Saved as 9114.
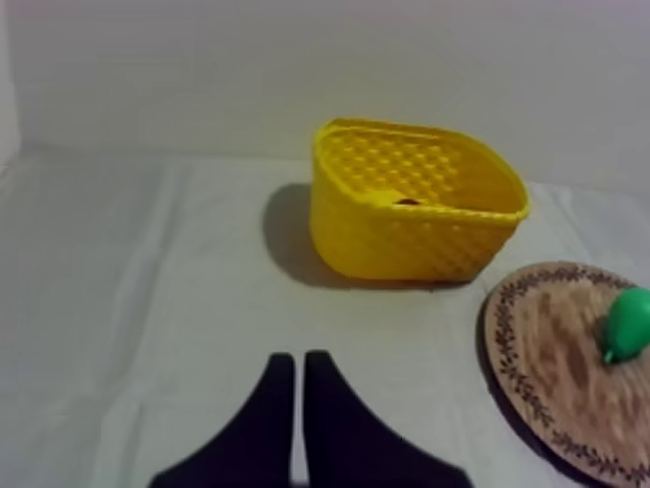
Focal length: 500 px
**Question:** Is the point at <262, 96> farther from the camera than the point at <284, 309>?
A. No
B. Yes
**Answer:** B

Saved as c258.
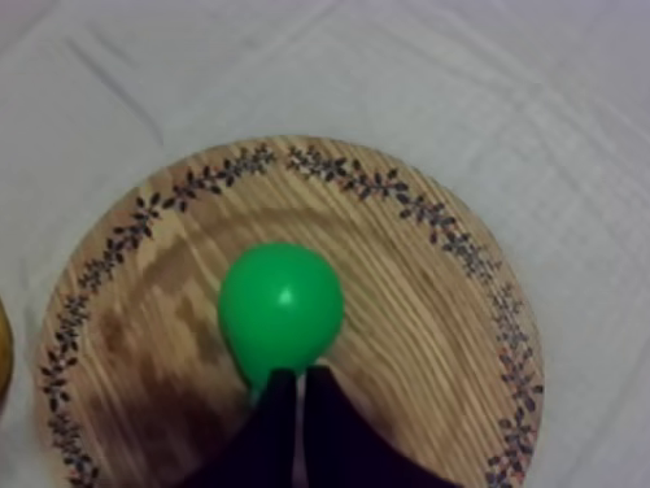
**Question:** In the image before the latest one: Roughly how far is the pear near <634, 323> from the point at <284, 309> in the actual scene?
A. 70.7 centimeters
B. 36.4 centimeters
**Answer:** B

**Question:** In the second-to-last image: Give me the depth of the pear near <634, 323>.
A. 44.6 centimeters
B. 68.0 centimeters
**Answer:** A

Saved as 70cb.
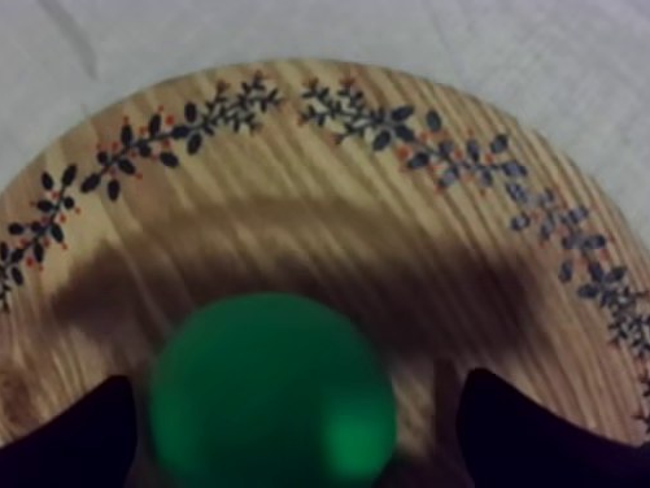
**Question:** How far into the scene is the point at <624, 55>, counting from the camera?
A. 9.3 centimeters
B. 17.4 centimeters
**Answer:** B

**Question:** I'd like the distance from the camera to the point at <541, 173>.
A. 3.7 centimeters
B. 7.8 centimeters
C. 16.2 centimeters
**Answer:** C

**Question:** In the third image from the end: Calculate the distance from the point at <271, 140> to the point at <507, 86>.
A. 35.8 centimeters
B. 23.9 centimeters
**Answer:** A

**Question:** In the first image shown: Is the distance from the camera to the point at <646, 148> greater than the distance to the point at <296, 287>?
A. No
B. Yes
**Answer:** B

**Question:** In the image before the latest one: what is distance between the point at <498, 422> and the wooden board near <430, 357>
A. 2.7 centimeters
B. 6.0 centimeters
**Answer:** B

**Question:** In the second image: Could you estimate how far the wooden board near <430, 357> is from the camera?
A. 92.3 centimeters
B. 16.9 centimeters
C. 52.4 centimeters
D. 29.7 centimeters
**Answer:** D

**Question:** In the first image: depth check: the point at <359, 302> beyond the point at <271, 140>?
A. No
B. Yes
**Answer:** A

